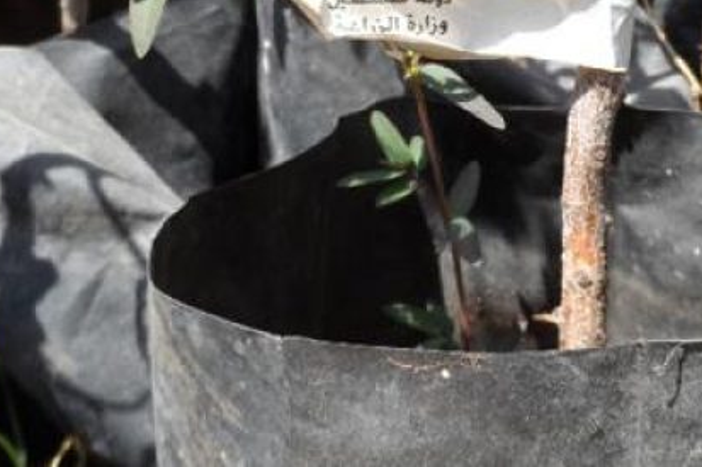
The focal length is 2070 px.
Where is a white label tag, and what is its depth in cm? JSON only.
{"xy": [466, 16], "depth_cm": 55.9}
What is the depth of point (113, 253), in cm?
65.1
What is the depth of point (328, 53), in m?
0.709
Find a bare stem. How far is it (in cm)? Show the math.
Position in the image: (442, 209)
Endpoints: (415, 70), (469, 348)
Size in pixels = √((469 − 415)² + (348 − 70)²) = 283 px
Real size ≈ 8.3 cm
Distance = focal length × real size ÷ size in pixels = 2070 × 8.3 ÷ 283 = 60.7 cm
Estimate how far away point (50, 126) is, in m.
0.677
